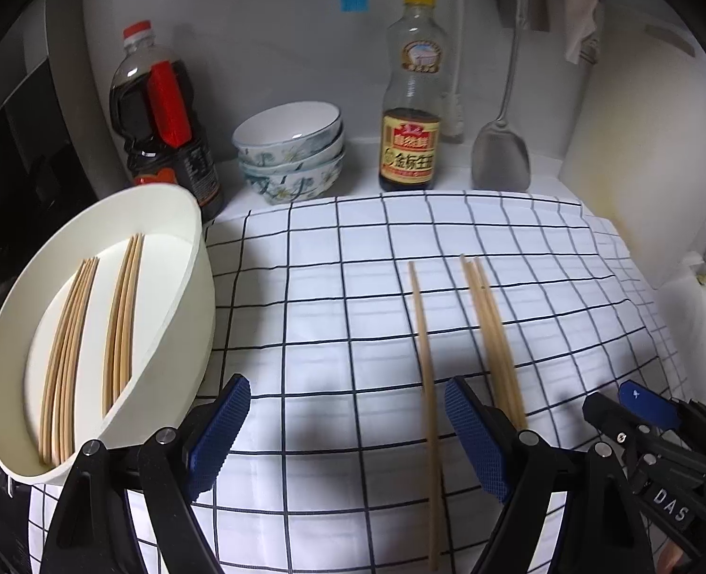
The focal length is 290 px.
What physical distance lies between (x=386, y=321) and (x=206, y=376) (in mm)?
141

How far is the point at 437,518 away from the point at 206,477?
138 mm

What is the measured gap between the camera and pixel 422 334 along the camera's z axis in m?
0.210

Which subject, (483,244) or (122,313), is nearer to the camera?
(122,313)

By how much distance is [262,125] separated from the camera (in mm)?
278

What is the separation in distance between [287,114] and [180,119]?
4.88 inches

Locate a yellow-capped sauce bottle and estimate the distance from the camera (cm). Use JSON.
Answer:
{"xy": [412, 103], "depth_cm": 25.2}

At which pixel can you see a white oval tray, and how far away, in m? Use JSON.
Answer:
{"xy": [192, 288], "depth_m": 0.145}

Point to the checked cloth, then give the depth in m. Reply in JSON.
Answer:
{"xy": [328, 316], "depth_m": 0.219}

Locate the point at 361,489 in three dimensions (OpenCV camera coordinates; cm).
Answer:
(0.5, 11.8, 13.9)

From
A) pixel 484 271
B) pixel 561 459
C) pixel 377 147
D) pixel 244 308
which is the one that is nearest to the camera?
pixel 561 459

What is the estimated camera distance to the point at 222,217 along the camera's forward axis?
30.3 centimetres

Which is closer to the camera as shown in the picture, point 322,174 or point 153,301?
point 153,301

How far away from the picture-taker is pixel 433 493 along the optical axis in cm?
13.6

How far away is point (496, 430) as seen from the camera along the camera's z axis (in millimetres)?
72

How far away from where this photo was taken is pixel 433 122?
0.850ft

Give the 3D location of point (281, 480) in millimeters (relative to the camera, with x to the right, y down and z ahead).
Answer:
(-42, 115, 141)

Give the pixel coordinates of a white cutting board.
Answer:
(640,128)

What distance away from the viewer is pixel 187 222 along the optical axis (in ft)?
0.719

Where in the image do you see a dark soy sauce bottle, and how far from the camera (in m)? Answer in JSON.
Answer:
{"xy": [160, 122], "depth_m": 0.209}

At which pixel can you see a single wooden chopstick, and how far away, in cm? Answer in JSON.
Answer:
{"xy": [426, 390], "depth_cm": 18.1}

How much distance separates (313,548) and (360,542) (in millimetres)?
27

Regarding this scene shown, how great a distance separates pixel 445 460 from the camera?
0.491ft
